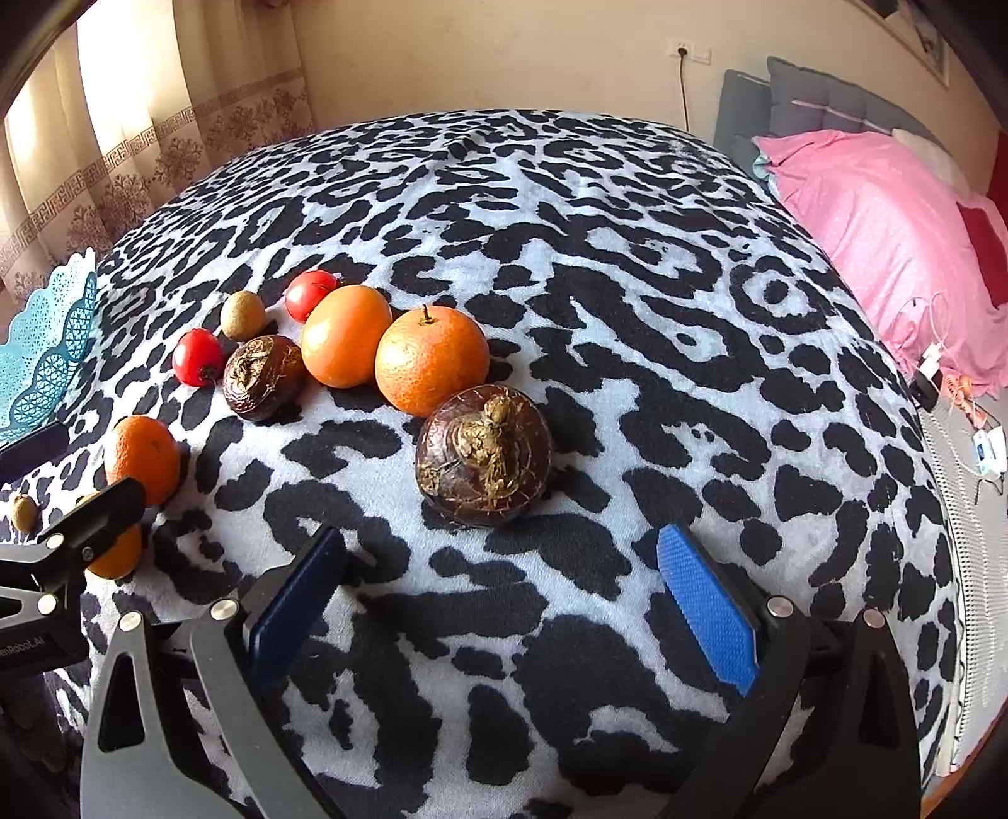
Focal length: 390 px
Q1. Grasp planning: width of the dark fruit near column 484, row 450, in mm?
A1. ~42 mm.

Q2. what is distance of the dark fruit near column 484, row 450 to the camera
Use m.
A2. ~0.103 m.

